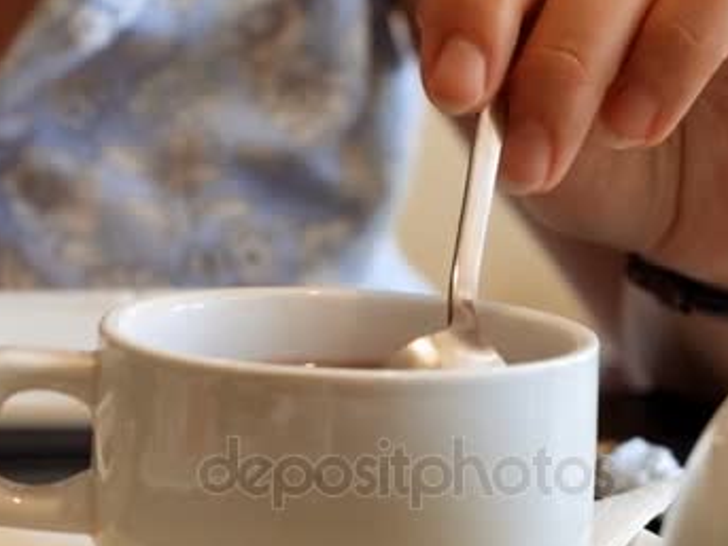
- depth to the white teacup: 37 cm
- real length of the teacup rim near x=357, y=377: 9 cm
